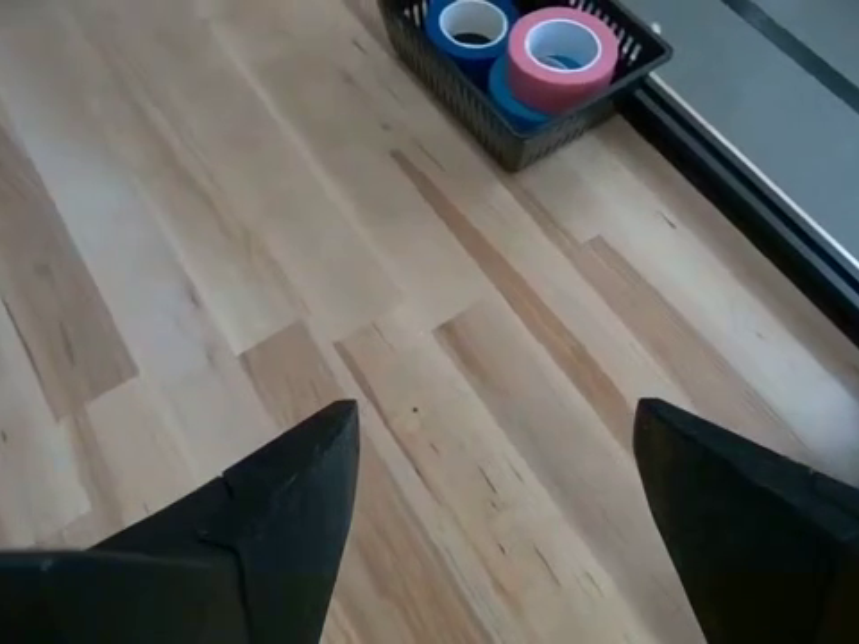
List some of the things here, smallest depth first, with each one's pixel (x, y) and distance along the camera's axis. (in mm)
1. black plastic basket: [643, 49]; 329 mm
2. blue tape roll: [523, 118]; 332 mm
3. pink tape roll: [559, 58]; 334 mm

